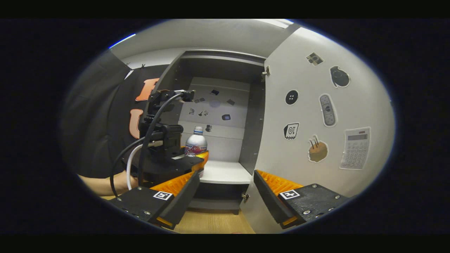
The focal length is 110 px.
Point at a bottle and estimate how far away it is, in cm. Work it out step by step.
Pixel: (195, 146)
Opposite edges: (186, 141), (206, 141)
Apparent size = 206 - 186 = 20 px
True size ≈ 6.8 cm
Distance from the camera = focal length × true size / apparent size = 110 × 6.8 / 20 = 37.4 cm
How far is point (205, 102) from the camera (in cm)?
63.8
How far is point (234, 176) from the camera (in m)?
0.401
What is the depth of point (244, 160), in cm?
53.0
